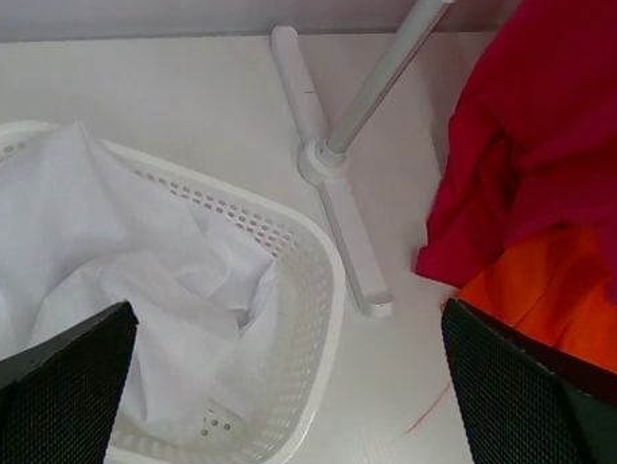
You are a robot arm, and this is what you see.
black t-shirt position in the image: not found
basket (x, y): (322, 313)
